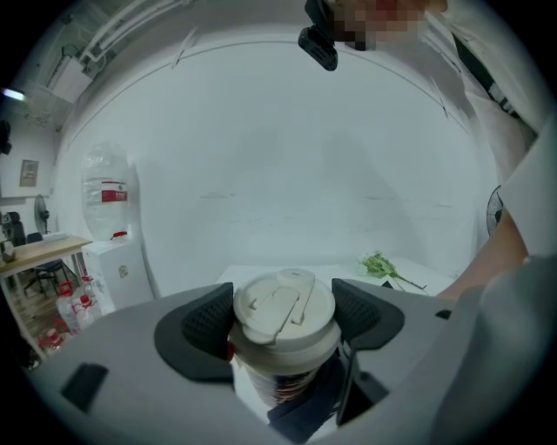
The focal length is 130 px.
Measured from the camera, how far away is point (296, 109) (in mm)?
508

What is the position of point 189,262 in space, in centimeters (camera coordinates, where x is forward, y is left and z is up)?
(57.1, 46.0, -21.5)

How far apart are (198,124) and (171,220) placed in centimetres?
50.1

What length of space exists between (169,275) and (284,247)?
66.6cm

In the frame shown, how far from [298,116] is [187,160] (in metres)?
0.57

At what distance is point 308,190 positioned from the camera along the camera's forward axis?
0.54 metres

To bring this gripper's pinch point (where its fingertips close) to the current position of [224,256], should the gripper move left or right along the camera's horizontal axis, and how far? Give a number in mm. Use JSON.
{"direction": "left", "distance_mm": 263}

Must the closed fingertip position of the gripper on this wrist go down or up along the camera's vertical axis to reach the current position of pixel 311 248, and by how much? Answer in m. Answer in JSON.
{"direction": "down", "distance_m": 0.068}

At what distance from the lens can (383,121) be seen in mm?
502

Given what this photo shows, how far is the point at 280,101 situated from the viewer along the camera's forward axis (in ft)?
1.65

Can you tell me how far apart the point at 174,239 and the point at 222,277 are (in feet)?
1.13

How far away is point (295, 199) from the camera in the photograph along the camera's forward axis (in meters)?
0.55

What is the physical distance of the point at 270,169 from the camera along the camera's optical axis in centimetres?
53.7

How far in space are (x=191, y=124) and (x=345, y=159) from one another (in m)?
0.78

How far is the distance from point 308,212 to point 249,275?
0.36 metres

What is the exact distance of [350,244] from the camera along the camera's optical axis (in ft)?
1.82

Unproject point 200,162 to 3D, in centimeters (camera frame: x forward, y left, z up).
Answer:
(52.9, 37.0, 27.0)

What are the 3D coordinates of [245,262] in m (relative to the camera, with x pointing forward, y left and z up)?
(0.573, 0.156, -0.190)

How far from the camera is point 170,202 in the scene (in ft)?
1.77

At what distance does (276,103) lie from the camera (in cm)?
50.5

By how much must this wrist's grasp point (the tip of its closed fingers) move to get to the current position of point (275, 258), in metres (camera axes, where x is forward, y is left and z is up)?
(0.460, 0.028, -0.116)

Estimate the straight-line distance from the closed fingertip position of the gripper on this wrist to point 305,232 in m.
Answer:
0.46
